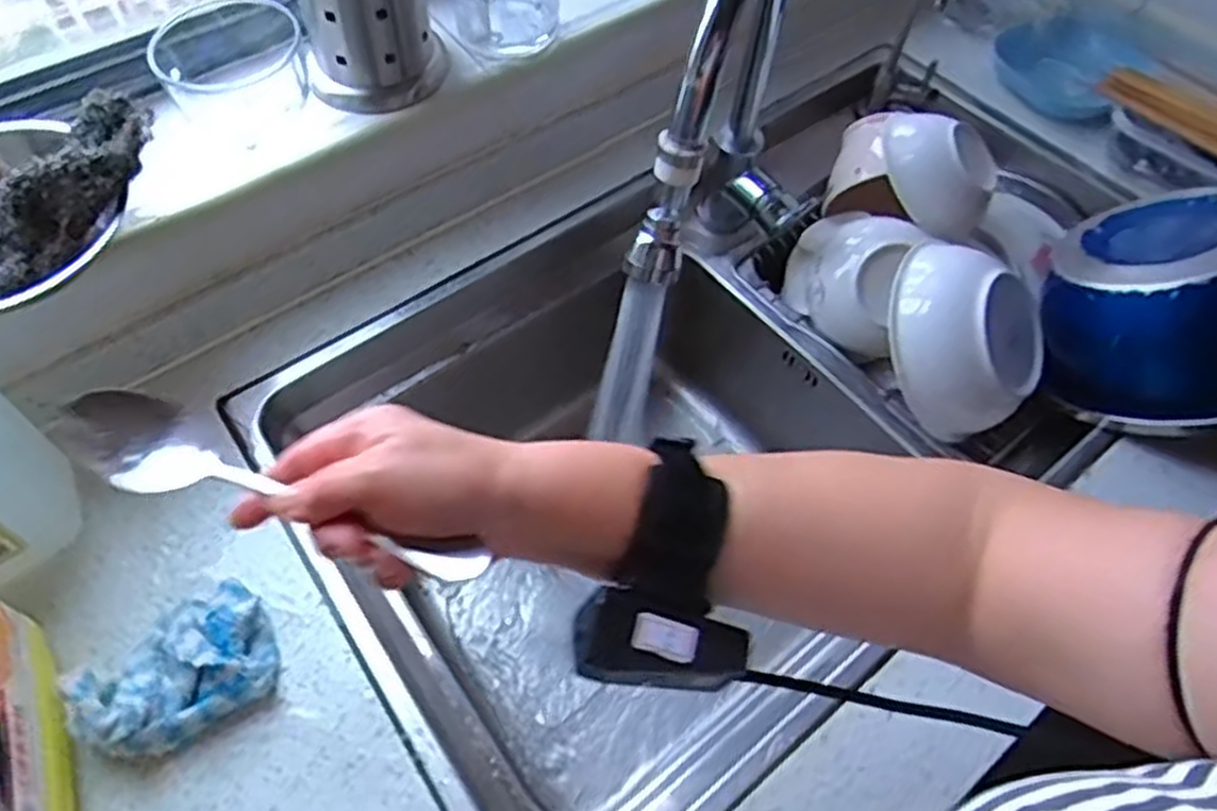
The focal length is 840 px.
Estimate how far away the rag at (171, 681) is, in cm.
51.2
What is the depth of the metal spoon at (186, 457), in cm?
36.1
